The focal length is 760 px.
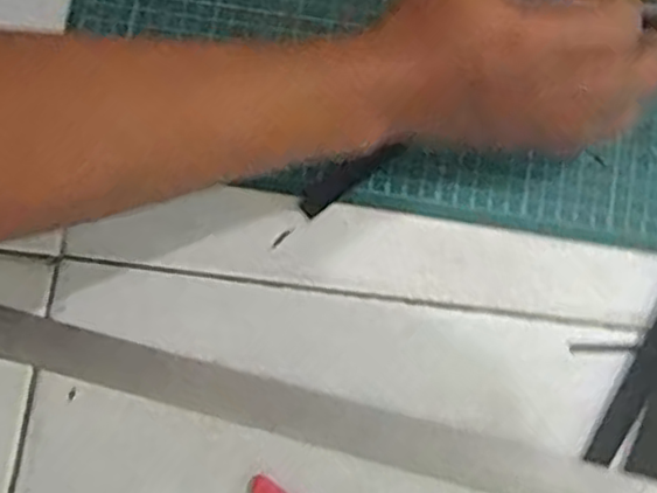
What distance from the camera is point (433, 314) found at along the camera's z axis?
0.441 metres

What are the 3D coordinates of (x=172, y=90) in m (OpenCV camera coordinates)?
(-0.065, -0.066, 0.322)

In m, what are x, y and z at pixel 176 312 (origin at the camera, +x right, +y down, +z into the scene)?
(-0.086, 0.037, 0.456)

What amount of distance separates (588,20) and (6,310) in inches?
14.16

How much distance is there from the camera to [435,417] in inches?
17.04

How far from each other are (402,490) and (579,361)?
12.2 centimetres

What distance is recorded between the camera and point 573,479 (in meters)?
0.419

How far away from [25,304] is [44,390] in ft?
0.166

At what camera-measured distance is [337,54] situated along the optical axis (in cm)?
35.1

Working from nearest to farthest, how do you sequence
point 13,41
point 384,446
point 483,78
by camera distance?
point 13,41 < point 483,78 < point 384,446

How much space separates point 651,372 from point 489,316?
9.6cm

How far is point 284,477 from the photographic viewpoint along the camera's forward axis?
435 mm

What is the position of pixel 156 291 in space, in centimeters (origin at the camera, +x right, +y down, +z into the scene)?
(-9.8, 2.4, 45.7)

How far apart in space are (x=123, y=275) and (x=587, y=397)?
10.85 inches

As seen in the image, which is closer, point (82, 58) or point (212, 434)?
point (82, 58)

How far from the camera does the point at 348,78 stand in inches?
13.89

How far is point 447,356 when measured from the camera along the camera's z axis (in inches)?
17.22

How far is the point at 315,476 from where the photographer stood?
43.4 centimetres

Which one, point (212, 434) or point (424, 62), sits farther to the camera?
point (212, 434)

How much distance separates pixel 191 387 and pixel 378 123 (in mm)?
192

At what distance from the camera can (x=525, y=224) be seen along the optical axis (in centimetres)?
43.8

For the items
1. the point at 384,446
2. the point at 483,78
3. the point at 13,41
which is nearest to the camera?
the point at 13,41

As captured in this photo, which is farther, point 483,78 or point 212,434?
point 212,434
